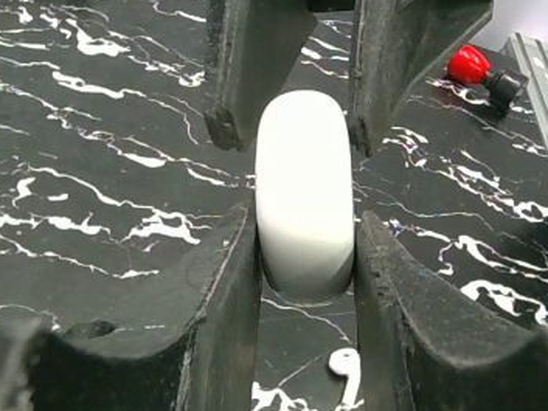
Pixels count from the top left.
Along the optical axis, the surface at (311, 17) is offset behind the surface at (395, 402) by 13.0 cm.
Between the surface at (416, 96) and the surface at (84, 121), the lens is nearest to the surface at (84, 121).
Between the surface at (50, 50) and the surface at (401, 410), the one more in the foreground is the surface at (401, 410).
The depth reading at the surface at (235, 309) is 10.1 cm.
